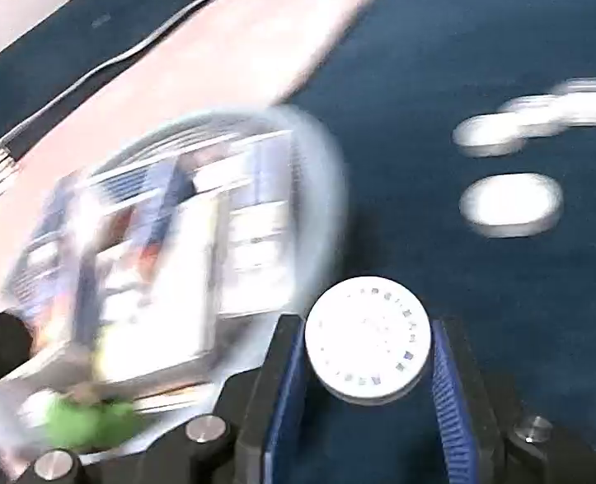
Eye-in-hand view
1. Report the depth value at point <231, 53>.
Point <231, 53> has a depth from the camera of 24.7 in.
2. Please tell me the depth of point <514, 77> as seen from the camera.
From where the picture was taken, point <514, 77> is about 13.6 in away.
3. Looking at this photo, what's the depth of point <274, 180>?
Point <274, 180> sits 10.7 in from the camera.
4. Work out whether point <379, 391> or point <338, 170> is the more distant one.
As for point <379, 391> and point <338, 170>, the farther away is point <338, 170>.
